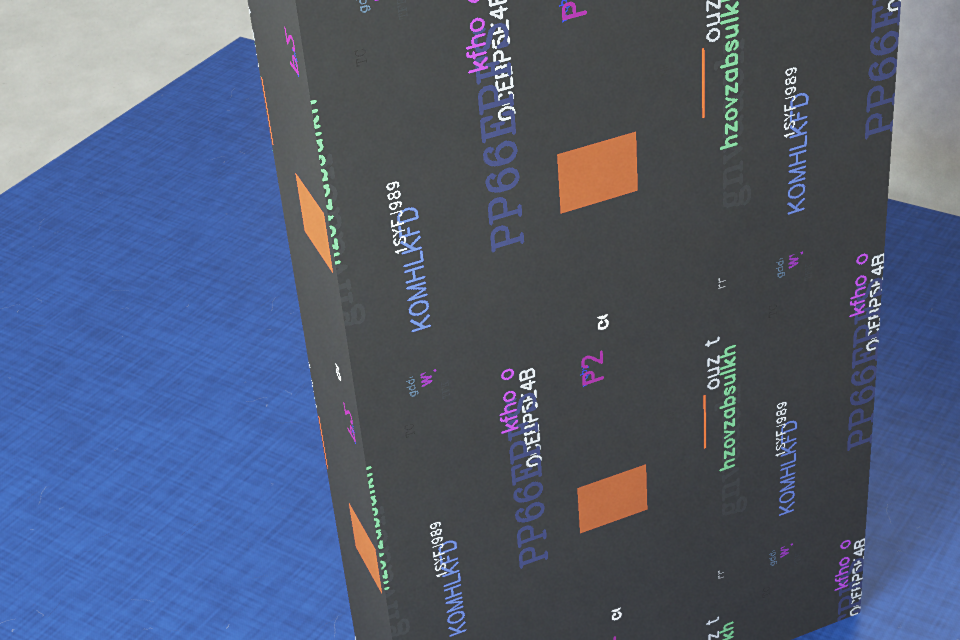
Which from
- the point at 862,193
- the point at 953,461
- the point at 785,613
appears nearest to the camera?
the point at 862,193

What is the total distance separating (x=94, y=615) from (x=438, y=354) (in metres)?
0.252

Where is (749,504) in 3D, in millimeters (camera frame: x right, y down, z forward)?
(93, 64, 612)

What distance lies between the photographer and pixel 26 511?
756 millimetres

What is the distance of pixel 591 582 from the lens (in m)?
0.601

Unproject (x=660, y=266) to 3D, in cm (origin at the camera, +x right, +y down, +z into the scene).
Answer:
(5.5, -1.6, 53.8)

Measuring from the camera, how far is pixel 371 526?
0.553 m

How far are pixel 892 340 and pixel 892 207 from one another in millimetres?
113

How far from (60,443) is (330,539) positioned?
14.6 centimetres

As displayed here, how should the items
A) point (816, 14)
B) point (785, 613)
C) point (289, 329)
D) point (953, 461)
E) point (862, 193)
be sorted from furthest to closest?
point (289, 329), point (953, 461), point (785, 613), point (862, 193), point (816, 14)

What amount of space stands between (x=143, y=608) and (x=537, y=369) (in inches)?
9.58

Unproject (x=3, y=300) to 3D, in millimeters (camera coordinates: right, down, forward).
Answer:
(-239, -10, 889)

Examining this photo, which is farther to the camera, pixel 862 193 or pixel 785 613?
pixel 785 613

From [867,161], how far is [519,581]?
0.177 m

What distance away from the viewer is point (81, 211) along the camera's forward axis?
0.953 metres

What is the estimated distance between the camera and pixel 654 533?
0.600 meters

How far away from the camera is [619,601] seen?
0.611 m

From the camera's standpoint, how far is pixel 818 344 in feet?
1.916

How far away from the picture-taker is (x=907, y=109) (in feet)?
3.014

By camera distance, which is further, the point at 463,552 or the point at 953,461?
the point at 953,461

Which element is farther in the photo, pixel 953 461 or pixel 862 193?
pixel 953 461

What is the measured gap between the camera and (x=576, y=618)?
0.607 meters

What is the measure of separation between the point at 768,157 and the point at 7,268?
504 millimetres
